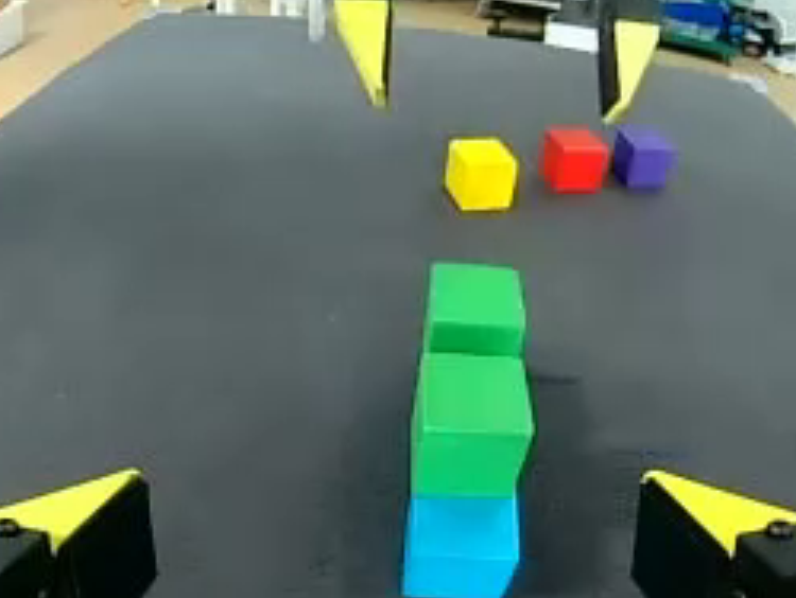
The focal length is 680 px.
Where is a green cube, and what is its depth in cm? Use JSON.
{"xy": [472, 411], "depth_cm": 17.4}
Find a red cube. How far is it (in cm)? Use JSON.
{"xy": [577, 157], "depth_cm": 40.1}
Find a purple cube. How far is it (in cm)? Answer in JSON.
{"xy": [641, 157], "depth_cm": 41.4}
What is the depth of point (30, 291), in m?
0.280
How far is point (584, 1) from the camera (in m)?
2.495
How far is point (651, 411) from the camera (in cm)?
25.8
